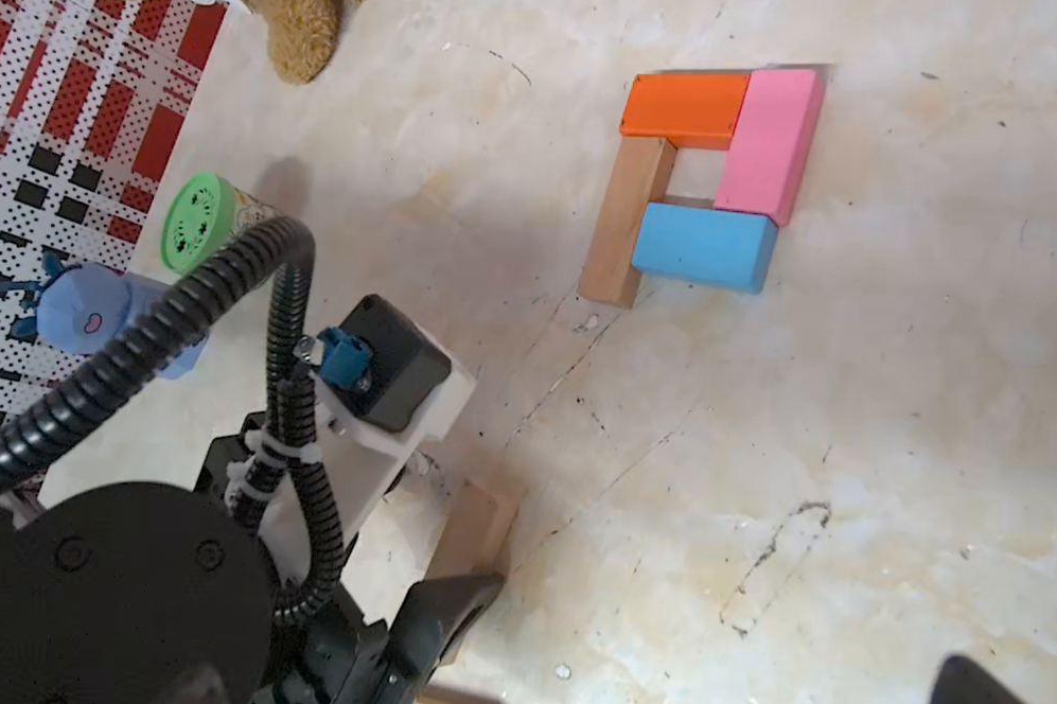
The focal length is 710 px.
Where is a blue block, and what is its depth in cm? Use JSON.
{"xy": [700, 244], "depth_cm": 30.3}
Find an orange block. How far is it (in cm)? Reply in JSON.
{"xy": [679, 106], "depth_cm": 32.8}
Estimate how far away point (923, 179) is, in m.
0.272
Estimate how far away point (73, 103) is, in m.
0.647
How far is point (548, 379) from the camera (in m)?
0.345
